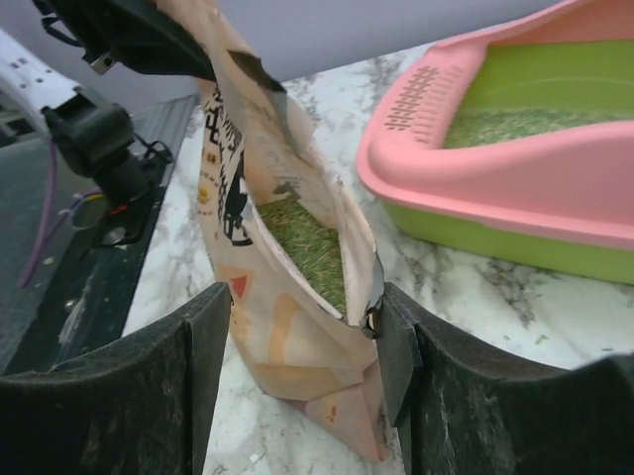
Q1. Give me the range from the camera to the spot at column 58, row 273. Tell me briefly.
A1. Estimated at 48.8 cm.

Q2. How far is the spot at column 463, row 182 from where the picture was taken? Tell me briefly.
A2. Around 29.0 cm.

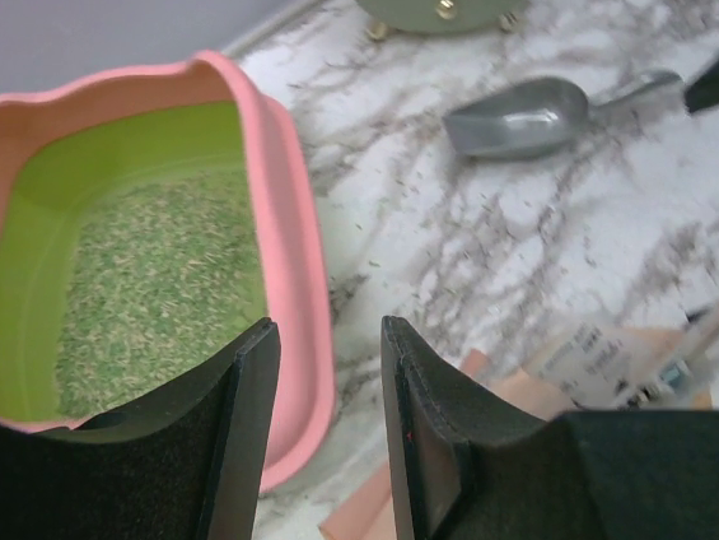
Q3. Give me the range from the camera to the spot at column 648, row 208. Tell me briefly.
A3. Estimated at 46.6 cm.

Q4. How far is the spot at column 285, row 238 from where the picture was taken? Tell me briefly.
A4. Around 35.0 cm.

